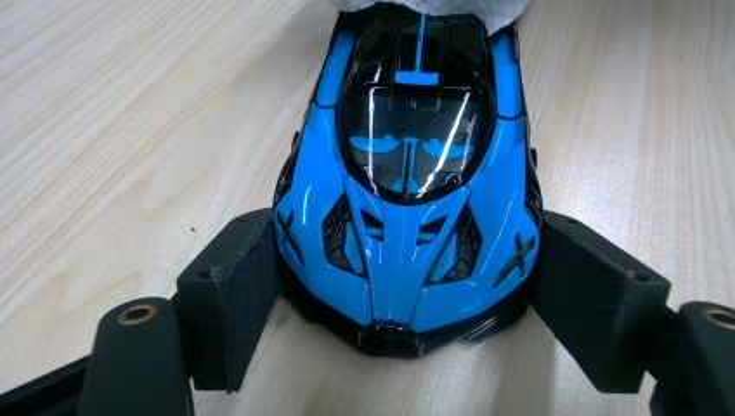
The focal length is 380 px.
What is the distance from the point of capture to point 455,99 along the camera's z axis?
93mm

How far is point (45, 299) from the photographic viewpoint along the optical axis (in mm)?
111

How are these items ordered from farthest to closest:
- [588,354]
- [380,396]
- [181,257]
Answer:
[181,257], [380,396], [588,354]

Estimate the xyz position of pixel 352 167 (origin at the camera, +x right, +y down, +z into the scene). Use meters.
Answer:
(-0.004, -0.010, 0.089)

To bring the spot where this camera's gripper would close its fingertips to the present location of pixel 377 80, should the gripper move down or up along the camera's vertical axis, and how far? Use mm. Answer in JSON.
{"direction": "up", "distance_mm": 40}

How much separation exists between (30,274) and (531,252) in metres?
0.144

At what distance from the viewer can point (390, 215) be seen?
83 millimetres

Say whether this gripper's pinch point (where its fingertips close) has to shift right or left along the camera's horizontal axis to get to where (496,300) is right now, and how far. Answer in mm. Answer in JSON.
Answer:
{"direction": "right", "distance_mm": 18}

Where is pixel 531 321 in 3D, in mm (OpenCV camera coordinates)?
(44, 30, 100)

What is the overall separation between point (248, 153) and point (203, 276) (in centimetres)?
7.9

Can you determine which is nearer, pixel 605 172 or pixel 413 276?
pixel 413 276

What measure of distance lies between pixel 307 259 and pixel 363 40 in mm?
63

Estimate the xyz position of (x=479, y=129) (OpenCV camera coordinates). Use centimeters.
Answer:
(2.7, -1.9, 9.1)

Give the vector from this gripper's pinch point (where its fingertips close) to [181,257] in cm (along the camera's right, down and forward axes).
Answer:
(-6.7, 0.8, 0.2)

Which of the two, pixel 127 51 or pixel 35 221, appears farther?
pixel 127 51

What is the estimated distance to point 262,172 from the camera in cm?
13.0

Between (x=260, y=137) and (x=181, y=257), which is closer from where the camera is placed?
(x=181, y=257)

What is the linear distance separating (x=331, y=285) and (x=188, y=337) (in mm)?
36

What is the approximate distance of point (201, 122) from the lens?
0.472 ft

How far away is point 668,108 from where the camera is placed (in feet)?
0.441

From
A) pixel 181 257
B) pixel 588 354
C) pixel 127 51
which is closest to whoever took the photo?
pixel 588 354

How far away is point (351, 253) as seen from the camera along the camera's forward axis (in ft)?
0.276

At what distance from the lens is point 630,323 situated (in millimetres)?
63

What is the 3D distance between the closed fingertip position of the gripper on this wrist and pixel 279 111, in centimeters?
6.9

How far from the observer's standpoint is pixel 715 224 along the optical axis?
11.1cm

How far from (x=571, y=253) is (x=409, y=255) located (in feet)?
0.105

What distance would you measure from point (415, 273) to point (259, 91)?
0.349 ft
